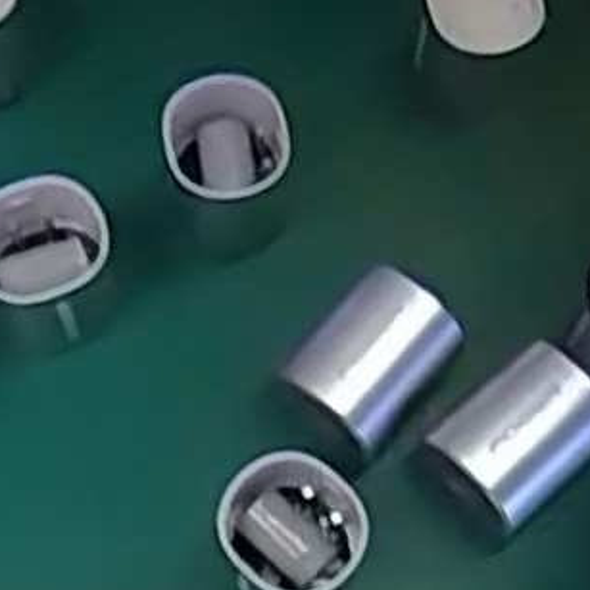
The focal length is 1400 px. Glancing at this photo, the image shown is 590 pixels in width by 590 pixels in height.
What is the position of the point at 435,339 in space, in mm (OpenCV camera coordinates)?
(32, 10, 317)

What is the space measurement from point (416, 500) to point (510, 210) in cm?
7.9

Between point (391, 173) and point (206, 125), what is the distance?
0.051 m

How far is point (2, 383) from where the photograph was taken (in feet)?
1.093

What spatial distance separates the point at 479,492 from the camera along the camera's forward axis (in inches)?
11.98

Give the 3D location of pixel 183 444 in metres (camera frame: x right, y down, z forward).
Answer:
(-0.026, 0.036, 0.332)

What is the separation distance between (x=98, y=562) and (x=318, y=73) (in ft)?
0.448

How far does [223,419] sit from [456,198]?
0.082 m

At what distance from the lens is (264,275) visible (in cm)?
35.3

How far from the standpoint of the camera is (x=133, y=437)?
33.1 cm

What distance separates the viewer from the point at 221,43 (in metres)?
0.372

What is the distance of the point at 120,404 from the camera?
1.096 feet

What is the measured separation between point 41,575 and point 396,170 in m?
0.133

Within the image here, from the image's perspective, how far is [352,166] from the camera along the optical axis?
0.360 m

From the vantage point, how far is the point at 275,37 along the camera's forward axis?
1.213 ft

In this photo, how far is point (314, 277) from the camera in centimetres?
35.3

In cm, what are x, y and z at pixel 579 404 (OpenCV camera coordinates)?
(6.4, 2.5, 31.0)
